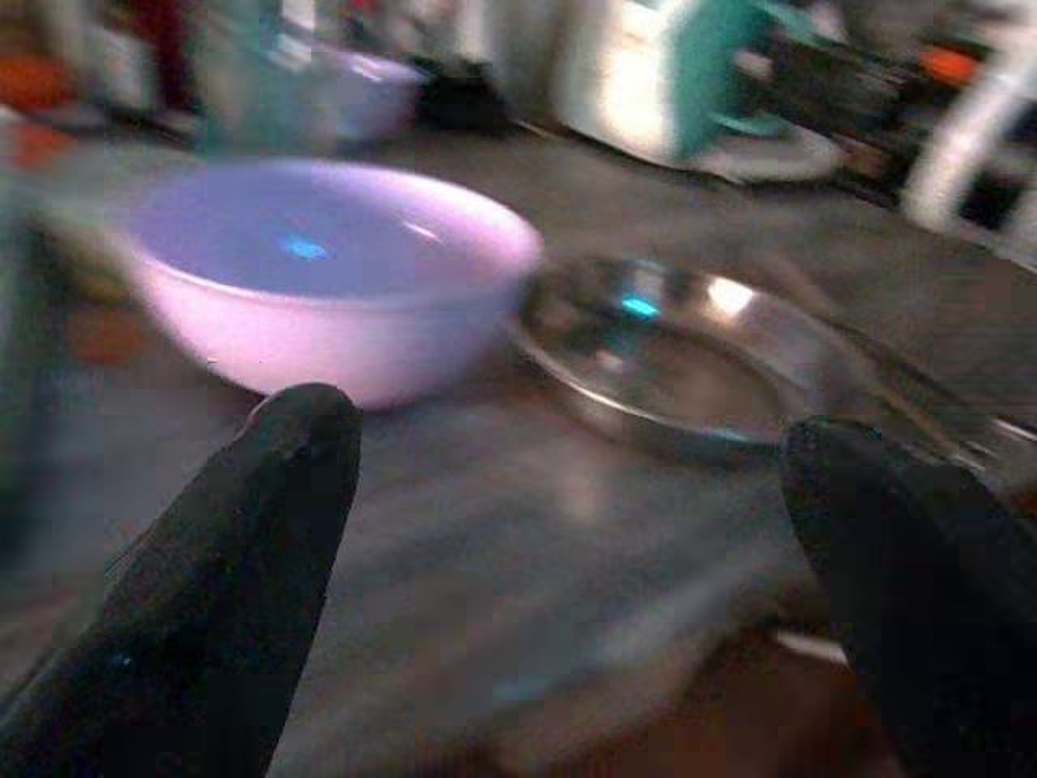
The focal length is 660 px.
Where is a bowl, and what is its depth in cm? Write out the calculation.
Location: (412, 307)
Opposite edges: (119, 251), (514, 307)
Span in pixels = √((514 - 119)² + (307 - 251)²) = 399 px
Actual span ≈ 12.6 cm
Distance = focal length · actual span / span in pixels = 660 · 12.6 / 399 = 20.8 cm
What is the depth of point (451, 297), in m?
0.202
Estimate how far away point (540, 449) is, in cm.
24.1
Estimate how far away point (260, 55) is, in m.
0.400
